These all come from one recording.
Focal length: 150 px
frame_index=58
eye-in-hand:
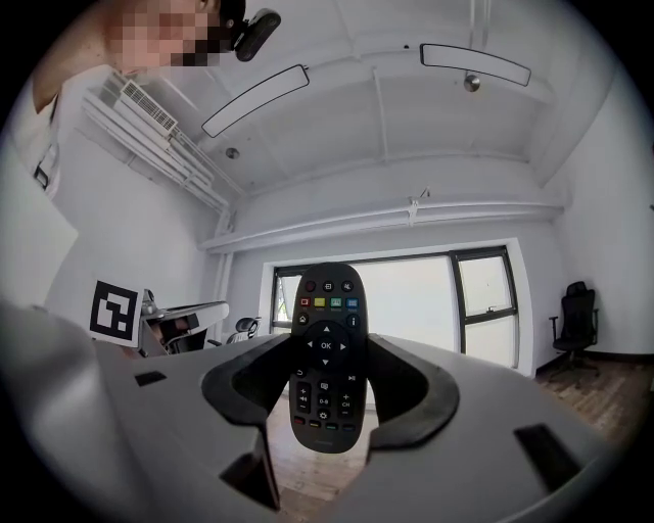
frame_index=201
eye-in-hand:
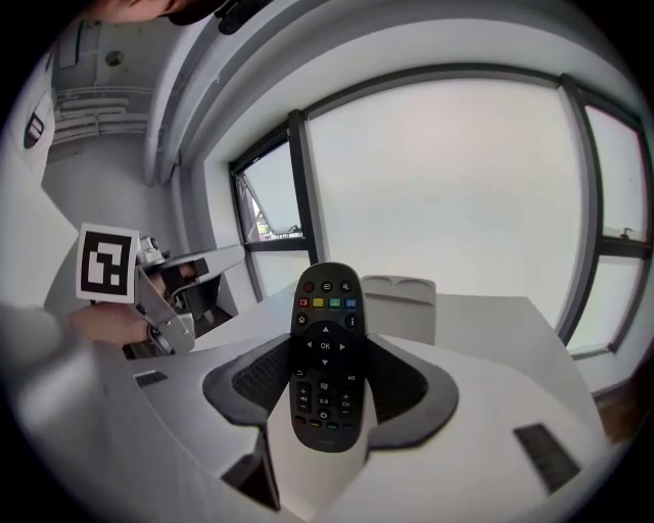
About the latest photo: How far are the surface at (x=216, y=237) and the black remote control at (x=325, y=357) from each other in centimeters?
They're about 156 cm apart.
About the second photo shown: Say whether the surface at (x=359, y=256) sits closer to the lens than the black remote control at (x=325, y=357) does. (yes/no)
no
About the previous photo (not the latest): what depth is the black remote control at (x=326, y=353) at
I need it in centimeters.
10 cm from the camera.
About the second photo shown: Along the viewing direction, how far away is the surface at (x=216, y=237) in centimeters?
I'd estimate 123 cm.
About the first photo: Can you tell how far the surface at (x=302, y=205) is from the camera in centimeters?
That's 213 cm.
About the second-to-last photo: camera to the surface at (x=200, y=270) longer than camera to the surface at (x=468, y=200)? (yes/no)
yes
